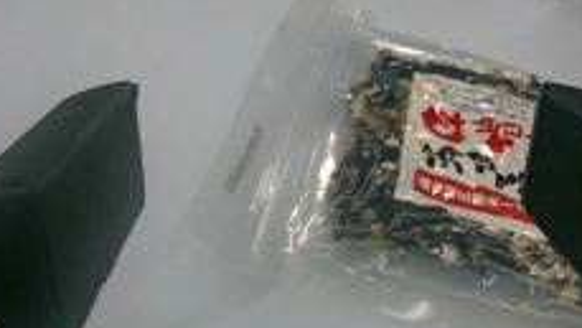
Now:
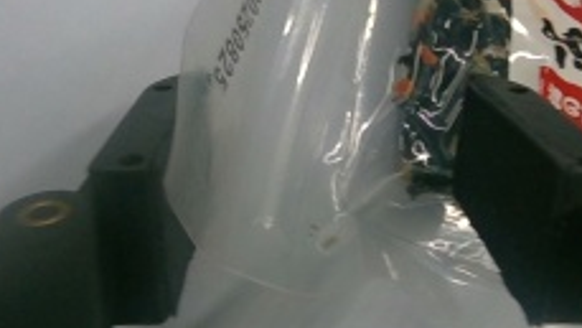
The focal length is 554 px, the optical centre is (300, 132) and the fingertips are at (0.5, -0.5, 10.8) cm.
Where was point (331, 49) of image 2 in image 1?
[294, 175]
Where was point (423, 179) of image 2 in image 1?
[341, 231]
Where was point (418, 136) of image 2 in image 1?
[341, 212]
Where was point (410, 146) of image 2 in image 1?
[336, 217]
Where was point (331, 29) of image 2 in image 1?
[294, 165]
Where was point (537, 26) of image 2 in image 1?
[419, 148]
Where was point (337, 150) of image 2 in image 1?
[297, 224]
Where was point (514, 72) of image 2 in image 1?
[402, 173]
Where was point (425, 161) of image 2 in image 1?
[345, 224]
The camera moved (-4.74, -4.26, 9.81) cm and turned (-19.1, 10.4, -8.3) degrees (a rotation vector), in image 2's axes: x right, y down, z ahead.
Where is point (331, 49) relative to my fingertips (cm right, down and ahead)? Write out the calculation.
In image 1: (294, 175)
Lens distortion: small
Corrected for the turn = (294, 175) rotated by (19.1, -10.4, 8.3) degrees = (197, -23)
Shift in x = 197 − 331 = -134 px
Pixels from centre = 197 − 300 = -103 px
Depth = (focal length × move right − pixels from centre × move ahead) ÷ shift = (554 × (-4.74) − (-103) × 9.81) ÷ (-134) = (-2625.96 − (-1010.43)) ÷ (-134) = -1615.53 ÷ (-134) = 12.1 cm
Right of the camera = (x − centre x) × depth ÷ focal length = (331 − 300) × 12.1 ÷ 554 = 0.7 cm
Down from the camera = (y − centre y) × depth ÷ focal length = (49 − 132) × 12.1 ÷ 554 = -1.8 cm
Offset = (right, down, depth) − fingertips = (0.7, -1.8, 12.1) − (0.5, -0.5, 10.8) = (0.2, -1.3, 1.3) cm
Is that point where the fingertips would close? no
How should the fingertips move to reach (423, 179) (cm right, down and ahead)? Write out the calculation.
In image 1: (341, 231)
Lens distortion: small
Corrected for the turn = (341, 231) rotated by (19.1, -10.4, 8.3) degrees = (238, 42)
Shift in x = 238 − 423 = -185 px
Pixels from centre = 238 − 300 = -62 px
Depth = (focal length × move right − pixels from centre × move ahead) ÷ shift = (554 × (-4.74) − (-62) × 9.81) ÷ (-185) = (-2625.96 − (-608.22)) ÷ (-185) = -2017.74 ÷ (-185) = 10.9 cm
Right of the camera = (x − centre x) × depth ÷ focal length = (423 − 300) × 10.9 ÷ 554 = 2.4 cm
Down from the camera = (y − centre y) × depth ÷ focal length = (179 − 132) × 10.9 ÷ 554 = 0.9 cm
Offset = (right, down, depth) − fingertips = (2.4, 0.9, 10.9) − (0.5, -0.5, 10.8) = (1.9, 1.4, 0.1) cm
Is that point where the fingertips would close? maybe
